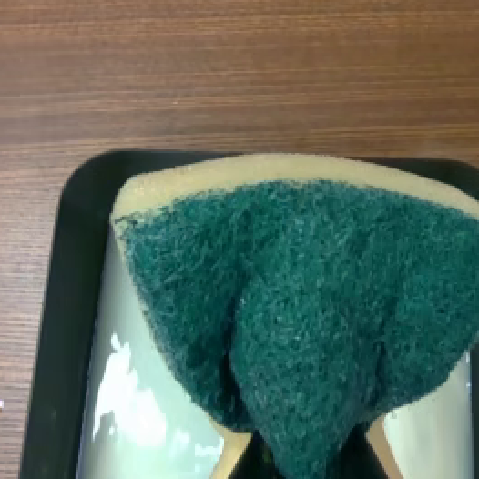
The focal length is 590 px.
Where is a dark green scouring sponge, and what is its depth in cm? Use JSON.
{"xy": [317, 264], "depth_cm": 7.6}
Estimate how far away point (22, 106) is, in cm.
30.7
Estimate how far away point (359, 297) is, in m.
0.079
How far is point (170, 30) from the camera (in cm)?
31.7
